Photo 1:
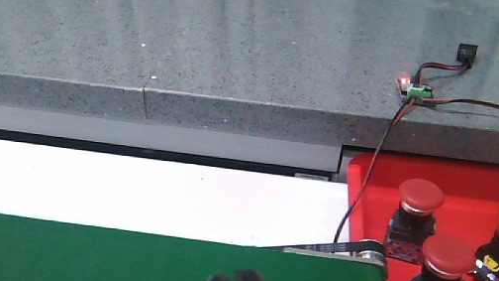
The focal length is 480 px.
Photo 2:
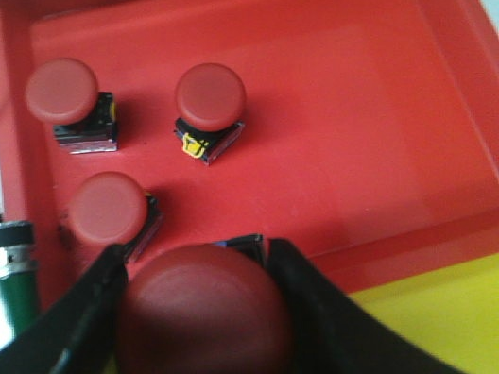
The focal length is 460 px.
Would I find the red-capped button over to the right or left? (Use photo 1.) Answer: Right
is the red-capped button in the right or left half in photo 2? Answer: Left
